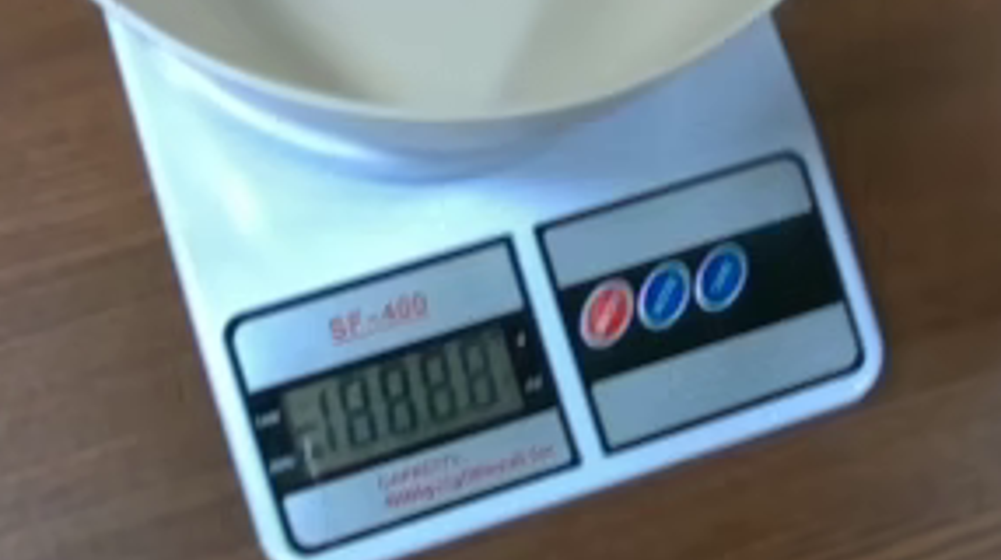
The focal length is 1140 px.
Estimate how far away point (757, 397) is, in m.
0.267
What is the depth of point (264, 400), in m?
0.251
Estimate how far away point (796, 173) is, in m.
0.271
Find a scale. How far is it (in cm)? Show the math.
Position in the image: (505, 334)
Endpoints: (192, 311), (809, 125)
Apparent span = √((809 − 192)² + (311 − 125)²) = 644 px
Real span ≈ 15.0 cm
Depth = focal length × real span ÷ apparent span = 1140 × 15.0 ÷ 644 = 26.6 cm
